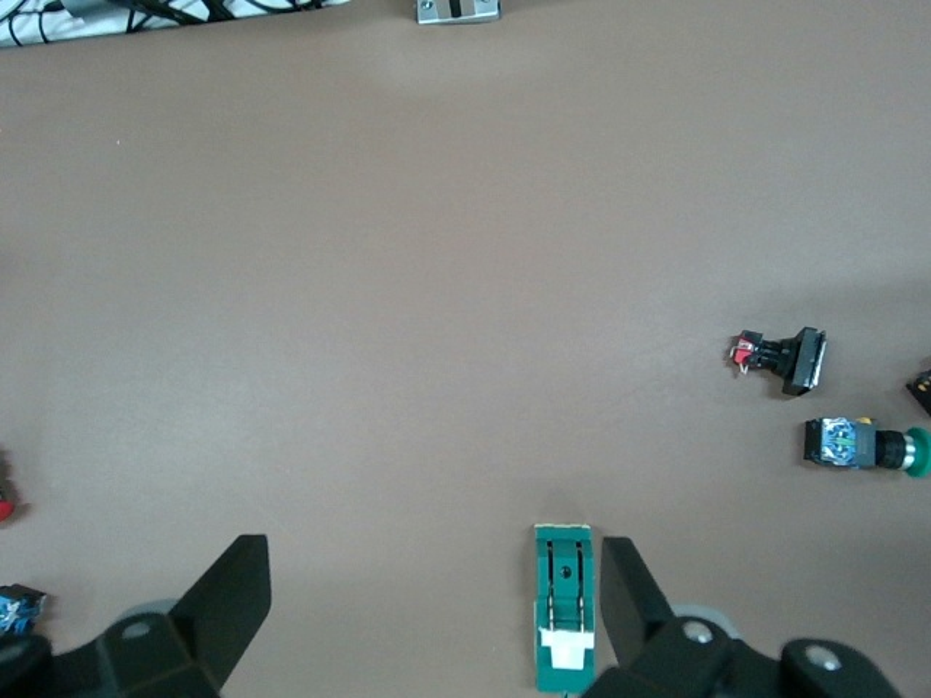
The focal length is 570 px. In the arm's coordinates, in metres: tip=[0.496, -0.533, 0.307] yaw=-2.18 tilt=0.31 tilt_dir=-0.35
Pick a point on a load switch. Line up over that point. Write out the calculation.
Load switch: pixel (566, 608)
Where the gripper would land: (492, 508)
Error right in the picture ≈ 0.056 m
Error up in the picture ≈ -0.071 m
Picture right, in the arm's axes = (cos(yaw), sin(yaw)) = (cos(-2.18), sin(-2.18)) = (-0.572, -0.820)
Picture up, in the arm's axes = (-sin(yaw), cos(yaw)) = (0.820, -0.572)
Move = error right · picture right + error up · picture up = 0.056 · (-0.572, -0.820) + (-0.071) · (0.820, -0.572) = (-0.090, -0.005) m
New position = tip + move = (0.496, -0.533) + (-0.090, -0.005) = (0.406, -0.538) m
Length of the move = √((-0.090)² + (-0.005)²) = 0.090 m
Lined up to begin with (within 0.02 m)? 0.090 ≥ 0.02, so no
